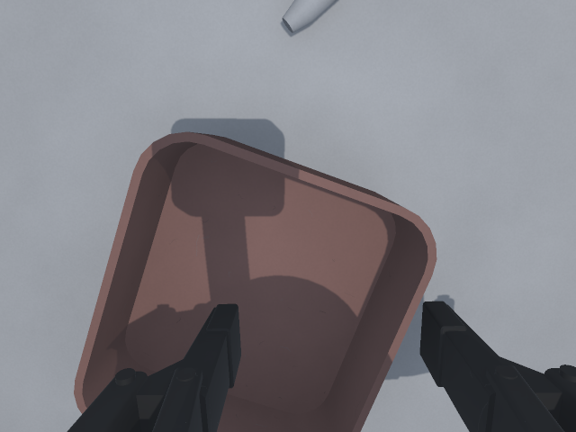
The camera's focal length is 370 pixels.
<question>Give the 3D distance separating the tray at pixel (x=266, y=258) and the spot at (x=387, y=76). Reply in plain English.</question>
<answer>I'd say 79 mm.</answer>
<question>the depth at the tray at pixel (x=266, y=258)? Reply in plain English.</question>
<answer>Approximately 138 mm.</answer>
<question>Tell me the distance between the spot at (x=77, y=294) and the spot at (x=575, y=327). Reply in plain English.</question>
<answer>I get 199 mm.</answer>
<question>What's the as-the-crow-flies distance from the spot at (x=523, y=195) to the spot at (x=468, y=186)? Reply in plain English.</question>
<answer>Roughly 21 mm.</answer>
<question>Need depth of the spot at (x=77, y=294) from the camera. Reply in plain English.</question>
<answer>144 mm, roughly.</answer>
